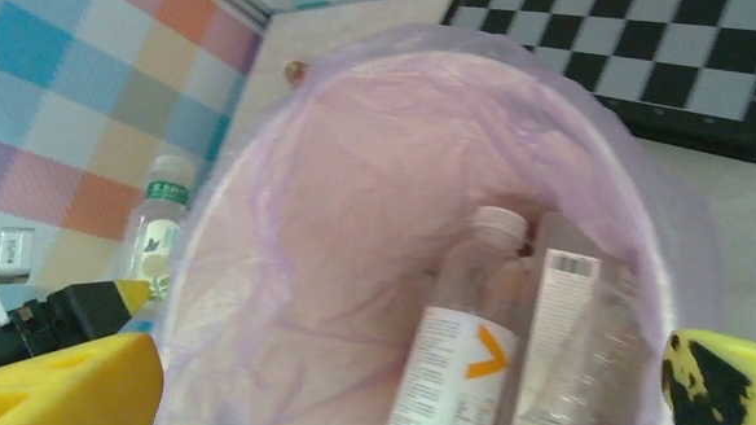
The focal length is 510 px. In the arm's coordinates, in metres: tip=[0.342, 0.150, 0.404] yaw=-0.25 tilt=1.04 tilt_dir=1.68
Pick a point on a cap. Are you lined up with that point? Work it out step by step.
Cap: pixel (489, 217)
Where the gripper would land if lowered straight down: (637, 403)
Offset right in the picture ≈ -0.079 m
Offset up in the picture ≈ 0.130 m
Picture right, in the arm's axes = (cos(yaw), sin(yaw)) = (cos(-0.25), sin(-0.25)) = (0.969, -0.247)
Picture up, in the arm's axes = (-sin(yaw), cos(yaw)) = (0.247, 0.969)
Move = offset right · picture right + offset up · picture up = -0.079 · (0.969, -0.247) + 0.130 · (0.247, 0.969) = (-0.044, 0.145) m
Goal = tip + move = (0.342, 0.150) + (-0.044, 0.145) = (0.298, 0.295) m
Length of the move = √((-0.044)² + 0.145²) = 0.152 m
Lined up (within 0.02 m)? 0.152 ≥ 0.02, so no
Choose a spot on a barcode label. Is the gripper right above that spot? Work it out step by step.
Barcode label: pixel (567, 262)
Where the gripper would land if lowered straight down: (637, 403)
Offset right in the picture ≈ -0.029 m
Offset up in the picture ≈ 0.088 m
Picture right, in the arm's axes = (cos(yaw), sin(yaw)) = (cos(-0.25), sin(-0.25)) = (0.969, -0.247)
Picture up, in the arm's axes = (-sin(yaw), cos(yaw)) = (0.247, 0.969)
Move = offset right · picture right + offset up · picture up = -0.029 · (0.969, -0.247) + 0.088 · (0.247, 0.969) = (-0.006, 0.092) m
Goal = tip + move = (0.342, 0.150) + (-0.006, 0.092) = (0.336, 0.242) m
Length of the move = √((-0.006)² + 0.092²) = 0.092 m
Lined up (within 0.02 m)? 0.092 ≥ 0.02, so no
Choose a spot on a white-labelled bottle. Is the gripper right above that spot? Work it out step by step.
White-labelled bottle: pixel (440, 423)
Where the gripper would land if lowered straight down: (637, 403)
Offset right in the picture ≈ -0.116 m
Offset up in the picture ≈ -0.008 m
Picture right, in the arm's axes = (cos(yaw), sin(yaw)) = (cos(-0.25), sin(-0.25)) = (0.969, -0.247)
Picture up, in the arm's axes = (-sin(yaw), cos(yaw)) = (0.247, 0.969)
Move = offset right · picture right + offset up · picture up = -0.116 · (0.969, -0.247) + (-0.008) · (0.247, 0.969) = (-0.114, 0.021) m
Goal = tip + move = (0.342, 0.150) + (-0.114, 0.021) = (0.228, 0.171) m
Length of the move = √((-0.114)² + 0.021²) = 0.116 m
Lined up (within 0.02 m)? 0.116 ≥ 0.02, so no
